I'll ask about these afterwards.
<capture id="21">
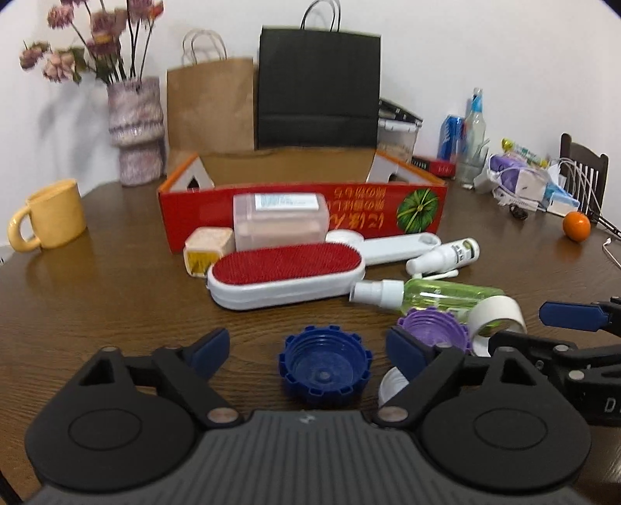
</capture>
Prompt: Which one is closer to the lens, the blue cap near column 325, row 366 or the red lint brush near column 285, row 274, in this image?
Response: The blue cap

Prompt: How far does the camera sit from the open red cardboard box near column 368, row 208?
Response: Around 31.0cm

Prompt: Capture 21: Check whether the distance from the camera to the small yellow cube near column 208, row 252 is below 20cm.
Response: No

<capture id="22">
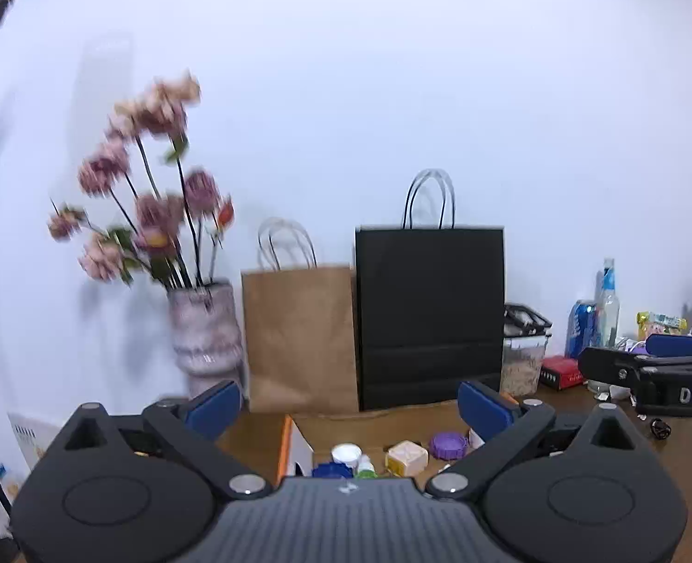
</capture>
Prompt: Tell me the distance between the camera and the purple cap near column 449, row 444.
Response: Around 43.6cm

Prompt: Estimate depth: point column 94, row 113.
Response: Around 60.0cm

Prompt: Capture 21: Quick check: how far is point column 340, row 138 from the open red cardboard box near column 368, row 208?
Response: Around 32.9cm

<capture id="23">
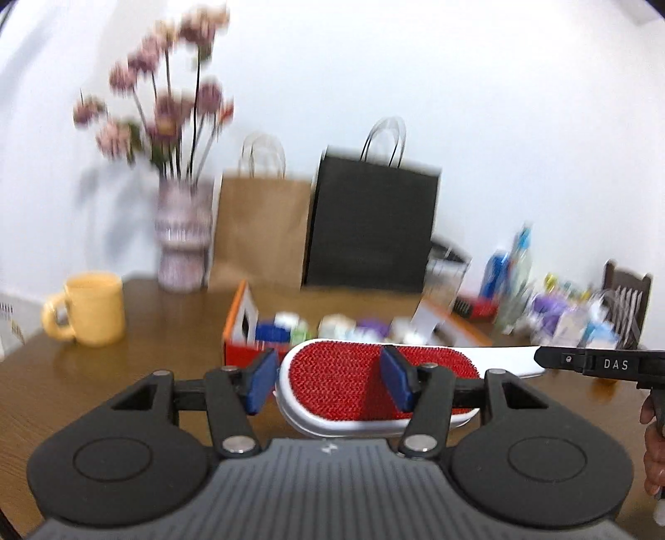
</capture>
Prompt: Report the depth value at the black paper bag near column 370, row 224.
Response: Around 62.4cm

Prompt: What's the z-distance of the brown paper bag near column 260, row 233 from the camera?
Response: Around 64.4cm

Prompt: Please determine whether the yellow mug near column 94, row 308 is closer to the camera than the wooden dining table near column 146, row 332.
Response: Yes

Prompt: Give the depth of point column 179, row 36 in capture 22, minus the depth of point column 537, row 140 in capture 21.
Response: -14.5cm

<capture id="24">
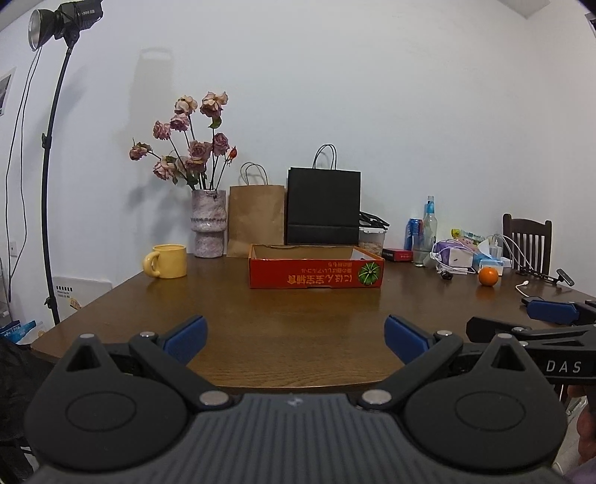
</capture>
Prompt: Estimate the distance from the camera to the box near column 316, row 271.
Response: Around 64.2cm

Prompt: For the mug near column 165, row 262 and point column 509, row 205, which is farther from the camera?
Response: Point column 509, row 205

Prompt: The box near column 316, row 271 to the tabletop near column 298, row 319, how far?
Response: Around 18.9cm

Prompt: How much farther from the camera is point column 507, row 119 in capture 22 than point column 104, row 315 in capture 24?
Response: 21.7cm

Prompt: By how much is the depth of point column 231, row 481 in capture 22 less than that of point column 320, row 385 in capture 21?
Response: 9.2cm

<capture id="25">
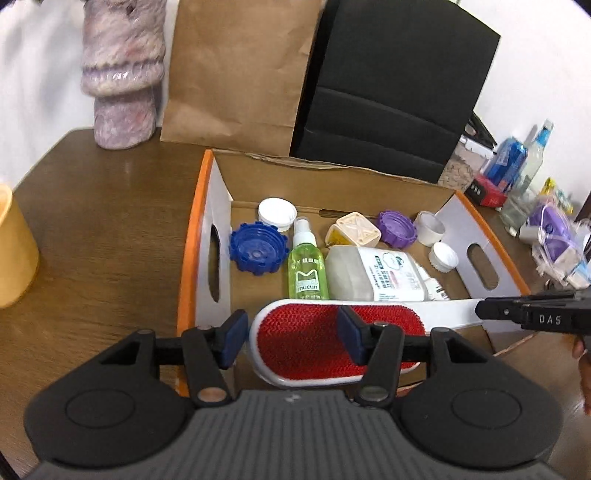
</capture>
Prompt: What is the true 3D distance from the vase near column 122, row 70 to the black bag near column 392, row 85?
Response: Around 36.2cm

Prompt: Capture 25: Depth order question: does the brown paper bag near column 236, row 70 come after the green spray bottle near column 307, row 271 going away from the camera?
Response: Yes

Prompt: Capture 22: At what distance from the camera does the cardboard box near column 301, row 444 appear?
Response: Around 42.9cm

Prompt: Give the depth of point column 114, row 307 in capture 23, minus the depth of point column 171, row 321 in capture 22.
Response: -20.0cm

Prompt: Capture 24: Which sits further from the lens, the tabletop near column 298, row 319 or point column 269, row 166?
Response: Point column 269, row 166

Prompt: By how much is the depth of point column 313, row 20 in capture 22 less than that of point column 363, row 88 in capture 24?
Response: 40.0cm

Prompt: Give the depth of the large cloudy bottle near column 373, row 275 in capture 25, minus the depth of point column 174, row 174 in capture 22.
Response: -40.9cm

